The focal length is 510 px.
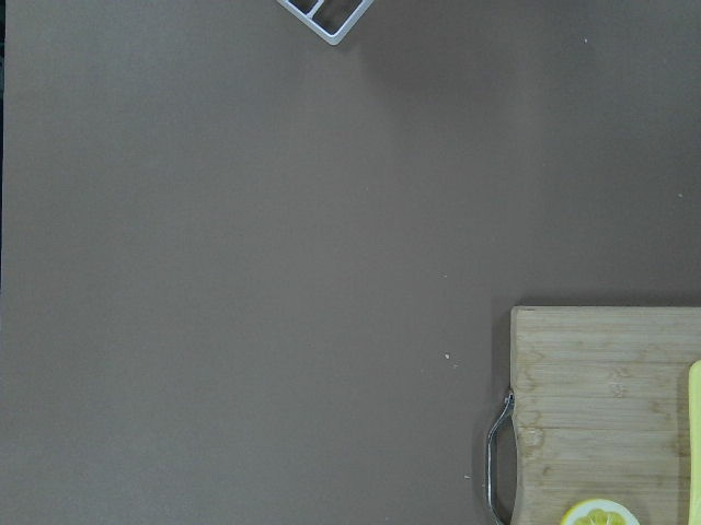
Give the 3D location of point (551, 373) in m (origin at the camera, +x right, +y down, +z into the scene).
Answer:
(0.141, 0.076, 0.359)

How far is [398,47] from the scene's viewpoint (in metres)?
0.38

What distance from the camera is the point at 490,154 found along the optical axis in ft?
1.25

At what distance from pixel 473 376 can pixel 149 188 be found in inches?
11.20

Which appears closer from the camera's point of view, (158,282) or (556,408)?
(556,408)

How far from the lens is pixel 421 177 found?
1.253ft

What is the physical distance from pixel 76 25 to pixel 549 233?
0.40m

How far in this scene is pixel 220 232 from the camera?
38.9cm

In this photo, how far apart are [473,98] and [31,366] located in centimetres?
39.7

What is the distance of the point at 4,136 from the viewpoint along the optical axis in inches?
15.73

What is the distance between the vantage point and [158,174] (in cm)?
39.3

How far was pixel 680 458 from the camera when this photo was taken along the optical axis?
0.35 metres

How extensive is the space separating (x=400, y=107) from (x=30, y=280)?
1.037 ft

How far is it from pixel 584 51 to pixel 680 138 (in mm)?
95

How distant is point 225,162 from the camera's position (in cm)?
39.0

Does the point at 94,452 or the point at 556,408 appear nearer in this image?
the point at 556,408

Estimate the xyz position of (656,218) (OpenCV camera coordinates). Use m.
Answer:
(0.224, -0.035, 0.372)

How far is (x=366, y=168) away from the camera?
384 mm

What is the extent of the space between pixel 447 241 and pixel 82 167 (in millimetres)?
287

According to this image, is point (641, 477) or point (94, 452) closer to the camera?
point (641, 477)

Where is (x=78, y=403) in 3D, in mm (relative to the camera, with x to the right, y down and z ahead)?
(-211, 106, 393)
